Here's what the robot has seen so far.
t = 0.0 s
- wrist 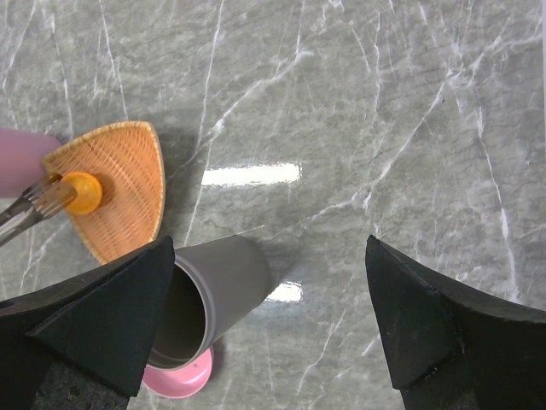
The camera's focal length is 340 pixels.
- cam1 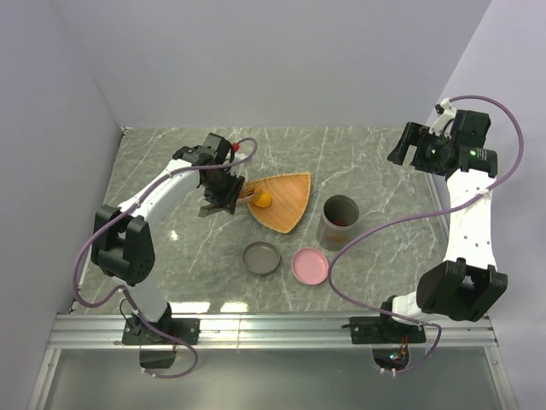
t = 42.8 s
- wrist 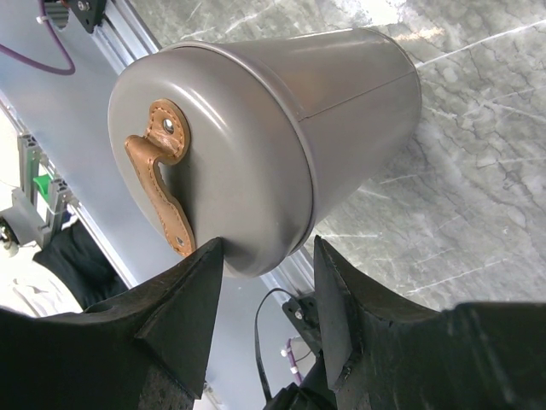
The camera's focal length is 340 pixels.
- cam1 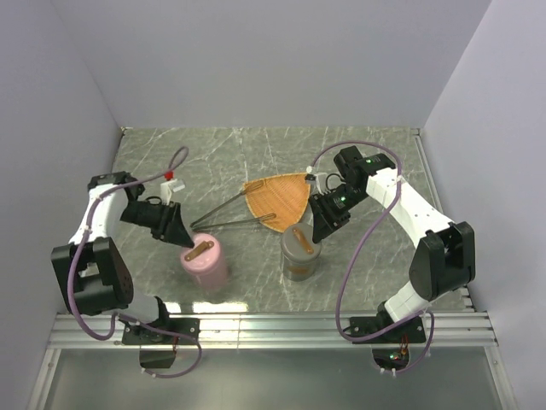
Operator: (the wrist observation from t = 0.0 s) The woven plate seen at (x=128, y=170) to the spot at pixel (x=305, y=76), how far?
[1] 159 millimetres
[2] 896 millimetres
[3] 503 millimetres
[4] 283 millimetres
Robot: 4
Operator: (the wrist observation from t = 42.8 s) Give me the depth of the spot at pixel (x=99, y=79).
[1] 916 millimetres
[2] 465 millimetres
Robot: 2
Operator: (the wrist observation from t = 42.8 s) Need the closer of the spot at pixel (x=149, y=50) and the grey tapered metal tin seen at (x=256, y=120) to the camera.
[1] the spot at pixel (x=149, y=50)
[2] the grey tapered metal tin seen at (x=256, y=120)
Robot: 2
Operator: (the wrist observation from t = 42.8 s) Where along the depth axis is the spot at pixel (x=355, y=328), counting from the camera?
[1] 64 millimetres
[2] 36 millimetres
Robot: 1
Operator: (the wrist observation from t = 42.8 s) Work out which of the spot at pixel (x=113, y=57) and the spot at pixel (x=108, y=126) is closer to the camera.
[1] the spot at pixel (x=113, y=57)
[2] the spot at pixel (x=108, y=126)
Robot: 2
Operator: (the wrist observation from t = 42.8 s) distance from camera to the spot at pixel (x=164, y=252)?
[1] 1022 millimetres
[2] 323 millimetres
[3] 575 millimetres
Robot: 3
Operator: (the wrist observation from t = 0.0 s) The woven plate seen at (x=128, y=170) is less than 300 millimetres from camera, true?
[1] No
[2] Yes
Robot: 1
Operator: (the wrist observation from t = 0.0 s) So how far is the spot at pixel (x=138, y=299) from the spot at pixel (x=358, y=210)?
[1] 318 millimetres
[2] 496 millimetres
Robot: 1
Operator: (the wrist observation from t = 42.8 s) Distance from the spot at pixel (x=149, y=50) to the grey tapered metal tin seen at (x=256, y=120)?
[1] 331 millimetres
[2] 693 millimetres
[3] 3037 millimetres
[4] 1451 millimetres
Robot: 1
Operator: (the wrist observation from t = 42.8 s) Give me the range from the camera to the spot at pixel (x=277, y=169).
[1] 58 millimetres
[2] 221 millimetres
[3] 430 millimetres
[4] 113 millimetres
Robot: 4
